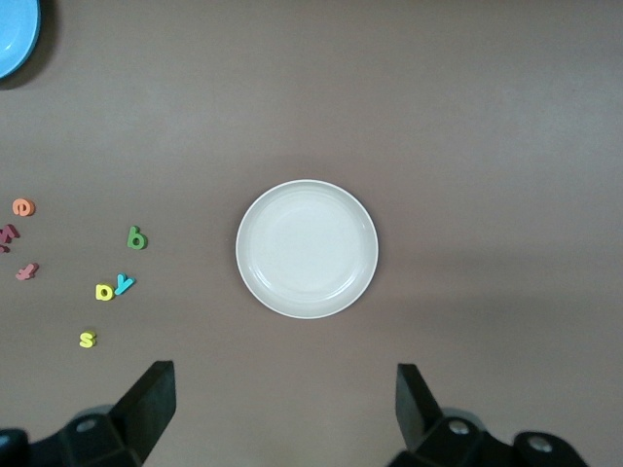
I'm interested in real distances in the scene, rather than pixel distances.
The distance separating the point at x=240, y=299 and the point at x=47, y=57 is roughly four hundred thirty-three millimetres.
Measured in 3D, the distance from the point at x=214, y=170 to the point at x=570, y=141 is five hundred millimetres.
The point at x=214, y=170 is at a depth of five hundred thirty-six millimetres.
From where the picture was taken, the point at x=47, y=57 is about five hundred eighteen millimetres away.
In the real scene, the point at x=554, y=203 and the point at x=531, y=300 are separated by one hundred forty-five millimetres, point to point.
